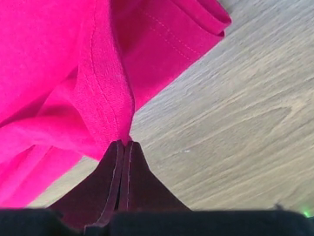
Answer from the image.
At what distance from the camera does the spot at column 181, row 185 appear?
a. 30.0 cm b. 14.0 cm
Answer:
a
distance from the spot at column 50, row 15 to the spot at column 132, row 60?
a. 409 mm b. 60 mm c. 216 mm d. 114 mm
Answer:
b
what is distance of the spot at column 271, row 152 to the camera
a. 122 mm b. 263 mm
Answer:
b
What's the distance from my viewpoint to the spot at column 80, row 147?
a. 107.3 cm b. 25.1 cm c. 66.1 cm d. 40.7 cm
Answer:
b
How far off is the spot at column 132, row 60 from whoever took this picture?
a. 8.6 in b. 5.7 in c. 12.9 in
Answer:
a
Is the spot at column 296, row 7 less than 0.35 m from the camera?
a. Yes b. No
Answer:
a
